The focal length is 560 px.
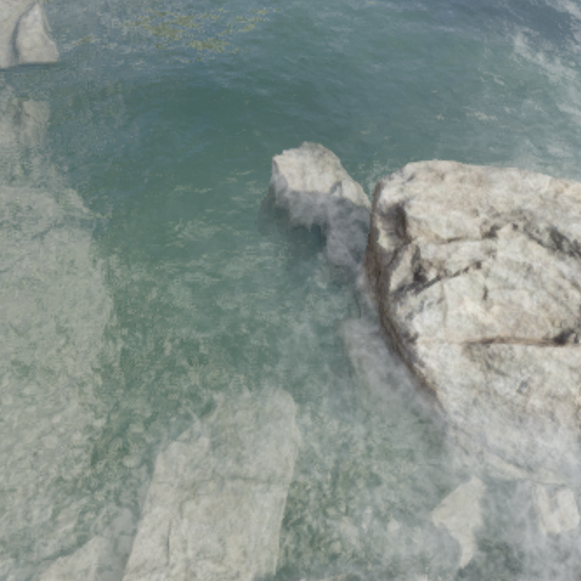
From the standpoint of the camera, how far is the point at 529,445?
844 centimetres

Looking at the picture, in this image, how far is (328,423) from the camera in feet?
32.0

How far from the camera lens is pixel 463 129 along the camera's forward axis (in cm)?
1415

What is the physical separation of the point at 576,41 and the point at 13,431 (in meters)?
18.2

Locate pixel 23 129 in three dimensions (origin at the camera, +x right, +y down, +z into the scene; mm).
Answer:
(-5726, -3497, 12590)

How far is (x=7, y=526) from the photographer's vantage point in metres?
8.83

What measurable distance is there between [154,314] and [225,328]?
140 cm

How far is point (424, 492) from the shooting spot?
8.80 meters

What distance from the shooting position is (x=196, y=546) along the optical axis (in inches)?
329

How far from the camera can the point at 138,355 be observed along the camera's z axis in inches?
413

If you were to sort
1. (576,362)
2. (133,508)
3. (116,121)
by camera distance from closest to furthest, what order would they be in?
(576,362)
(133,508)
(116,121)

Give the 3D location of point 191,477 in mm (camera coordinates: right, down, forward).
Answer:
(-1516, 2920, 8986)

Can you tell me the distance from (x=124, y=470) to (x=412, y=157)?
937 cm

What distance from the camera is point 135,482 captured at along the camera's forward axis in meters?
9.23

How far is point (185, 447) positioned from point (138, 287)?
3.49m

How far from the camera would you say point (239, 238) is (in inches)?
472

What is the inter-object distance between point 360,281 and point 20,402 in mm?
6140

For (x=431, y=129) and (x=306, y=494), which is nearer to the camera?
(x=306, y=494)

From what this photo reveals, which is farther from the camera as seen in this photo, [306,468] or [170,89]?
[170,89]

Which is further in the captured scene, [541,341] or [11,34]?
[11,34]

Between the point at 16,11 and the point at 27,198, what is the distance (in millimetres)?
5212

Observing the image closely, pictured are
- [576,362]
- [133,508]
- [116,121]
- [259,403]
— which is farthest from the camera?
[116,121]

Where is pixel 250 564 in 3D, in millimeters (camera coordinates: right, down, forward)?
(-546, 3983, 8296)
